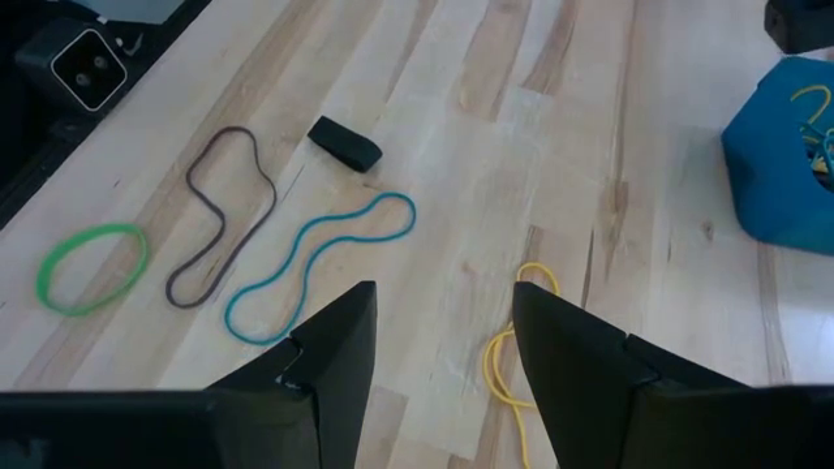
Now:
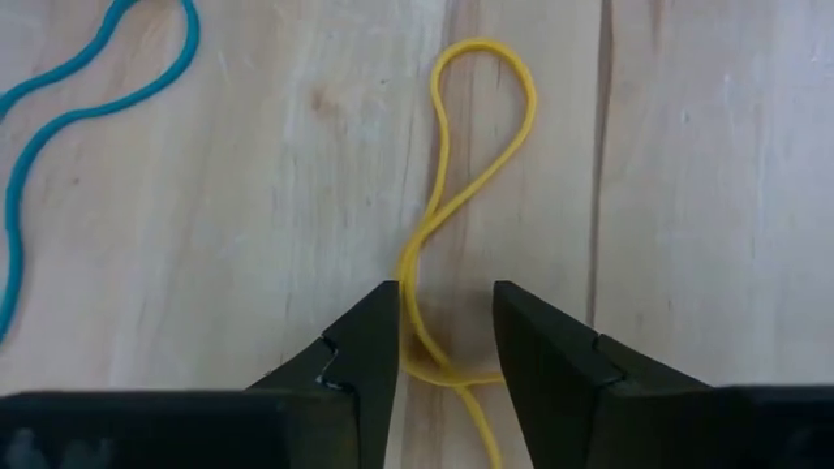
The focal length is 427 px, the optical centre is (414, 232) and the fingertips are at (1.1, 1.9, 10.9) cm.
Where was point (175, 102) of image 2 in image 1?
[399, 246]
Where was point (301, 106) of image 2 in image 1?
[457, 266]
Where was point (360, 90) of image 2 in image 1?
[485, 267]
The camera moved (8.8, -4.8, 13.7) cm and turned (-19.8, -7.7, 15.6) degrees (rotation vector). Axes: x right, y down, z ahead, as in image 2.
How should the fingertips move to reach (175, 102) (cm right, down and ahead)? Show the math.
Match in image 1: (399, 246)
Lens distortion: small
With the camera's turn undone = (399, 246) rotated by (19.8, 7.7, -15.6) degrees = (441, 91)
Shift in x = 441 - 175 = 266 px
Pixels from centre = 441 - 414 = 27 px
Depth = (focal length * move right - pixels from centre * move ahead) / shift = (427 * 8.8 - 27 * 13.7) / 266 = (3757.6 - 369.9) / 266 = 3387.7 / 266 = 12.7 cm
Right of the camera = (x - centre x) * depth / focal length = (175 - 414) * 12.7 / 427 = -7.1 cm
Down from the camera = (y - centre y) * depth / focal length = (102 - 232) * 12.7 / 427 = -3.9 cm
Offset = (right, down, depth) - fingertips = (-7.1, -3.9, 12.7) - (1.1, 1.9, 10.9) = (-8.2, -5.8, 1.8) cm
Between the fingers? no
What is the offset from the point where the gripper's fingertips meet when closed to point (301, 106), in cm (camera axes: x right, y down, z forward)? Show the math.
Match in image 1: (457, 266)
Lens distortion: small
With the camera's turn undone = (457, 266) rotated by (19.8, 7.7, -15.6) degrees = (506, 94)
Shift in x = 506 - 301 = 205 px
Pixels from centre = 506 - 414 = 92 px
Depth = (focal length * move right - pixels from centre * move ahead) / shift = (427 * 8.8 - 92 * 13.7) / 205 = (3757.6 - 1260.4) / 205 = 2497.2 / 205 = 12.2 cm
Right of the camera = (x - centre x) * depth / focal length = (301 - 414) * 12.2 / 427 = -3.2 cm
Down from the camera = (y - centre y) * depth / focal length = (106 - 232) * 12.2 / 427 = -3.6 cm
Offset = (right, down, depth) - fingertips = (-3.2, -3.6, 12.2) - (1.1, 1.9, 10.9) = (-4.3, -5.5, 1.3) cm
Between the fingers? no
